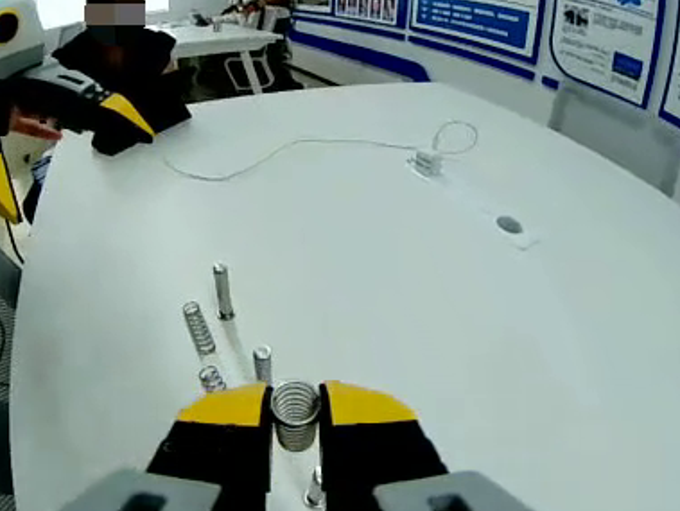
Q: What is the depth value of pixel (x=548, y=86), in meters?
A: About 1.855m
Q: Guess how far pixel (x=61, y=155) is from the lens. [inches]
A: About 22.1in
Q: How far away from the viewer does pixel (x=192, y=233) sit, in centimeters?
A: About 41.8cm
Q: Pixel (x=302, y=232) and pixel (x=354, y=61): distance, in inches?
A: About 137.0in
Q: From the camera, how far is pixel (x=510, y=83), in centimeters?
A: About 207.4cm
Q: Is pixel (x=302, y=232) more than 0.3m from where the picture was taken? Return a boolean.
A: True
